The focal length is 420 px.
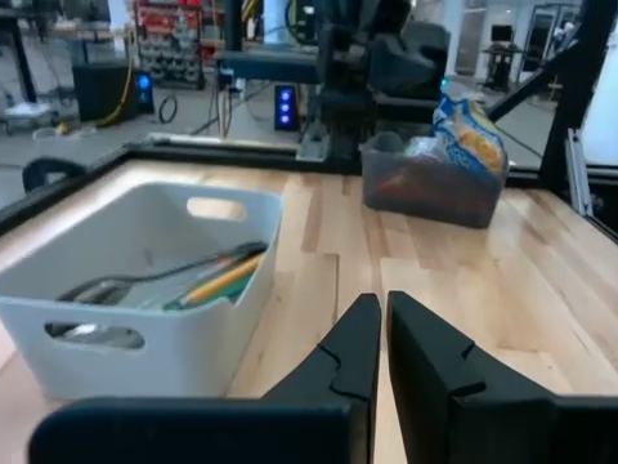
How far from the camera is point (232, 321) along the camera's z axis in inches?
10.44

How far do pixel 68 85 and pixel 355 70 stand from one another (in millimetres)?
5240

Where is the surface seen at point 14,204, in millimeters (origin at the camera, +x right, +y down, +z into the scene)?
(-342, -32, 515)

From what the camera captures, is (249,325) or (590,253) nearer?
(249,325)

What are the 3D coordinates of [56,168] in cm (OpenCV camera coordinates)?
(-34.4, -8.7, 59.8)

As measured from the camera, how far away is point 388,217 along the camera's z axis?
56.2cm

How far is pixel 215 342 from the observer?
0.827ft

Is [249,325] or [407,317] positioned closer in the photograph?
[407,317]

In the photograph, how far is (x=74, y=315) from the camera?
0.764 ft

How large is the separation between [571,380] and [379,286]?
0.179 metres

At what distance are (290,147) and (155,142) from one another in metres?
0.240

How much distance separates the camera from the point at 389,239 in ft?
1.642

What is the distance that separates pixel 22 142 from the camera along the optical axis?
3.975 meters

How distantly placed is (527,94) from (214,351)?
24.94 inches

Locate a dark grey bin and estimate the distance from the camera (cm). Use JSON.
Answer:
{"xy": [431, 193], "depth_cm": 54.4}

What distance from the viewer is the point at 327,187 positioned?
0.659 metres

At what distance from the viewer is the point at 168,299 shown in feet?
1.071

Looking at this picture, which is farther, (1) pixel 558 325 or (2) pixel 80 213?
(2) pixel 80 213
